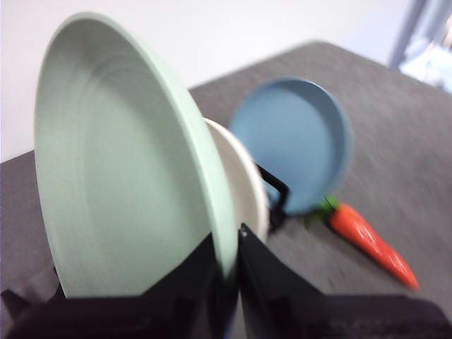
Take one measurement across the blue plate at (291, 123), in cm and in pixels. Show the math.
Real span ≈ 18.5 cm
Opposite edges: (263, 85), (332, 189)
Apparent span = √((332 - 263)² + (189 - 85)²) = 125 px
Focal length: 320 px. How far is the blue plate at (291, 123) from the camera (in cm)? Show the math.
Distance = focal length × real span / apparent span = 320 × 18.5 / 125 = 47.4 cm
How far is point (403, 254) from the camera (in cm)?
46.7
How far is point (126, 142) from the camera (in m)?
0.19
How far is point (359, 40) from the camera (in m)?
1.27
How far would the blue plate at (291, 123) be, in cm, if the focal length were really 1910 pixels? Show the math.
Distance = focal length × real span / apparent span = 1910 × 18.5 / 125 = 282.7 cm
